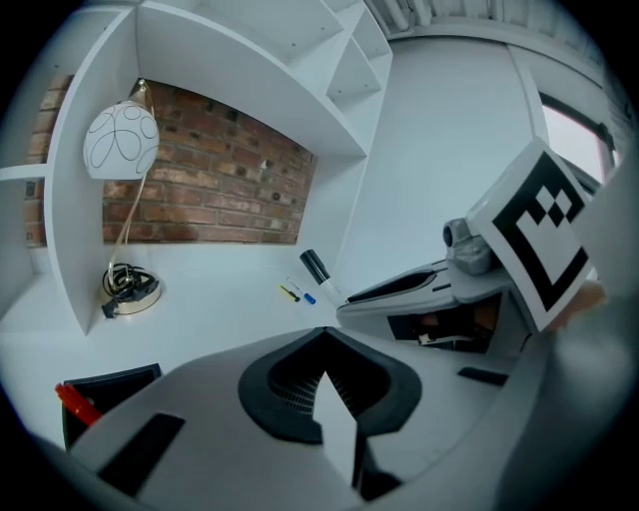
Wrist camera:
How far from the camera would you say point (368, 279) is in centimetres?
Measured from the camera, point (368, 279) is 52.0 cm away.
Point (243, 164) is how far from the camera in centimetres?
The depth at point (243, 164) is 46.0 cm.
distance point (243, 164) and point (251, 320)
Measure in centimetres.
The vector from point (243, 164) to point (251, 320) has a length of 50.9 cm.
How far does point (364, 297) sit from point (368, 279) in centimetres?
In the real scene, point (368, 279) and point (364, 297) are separated by 40.0 cm, point to point.
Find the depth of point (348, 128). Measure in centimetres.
The camera is separated from point (348, 128) by 36.4 cm.
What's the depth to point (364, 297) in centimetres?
The estimated depth of point (364, 297) from the camera is 14.4 cm.
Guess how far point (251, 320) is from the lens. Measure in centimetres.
Point (251, 320) lies at roughly 28.6 cm from the camera.
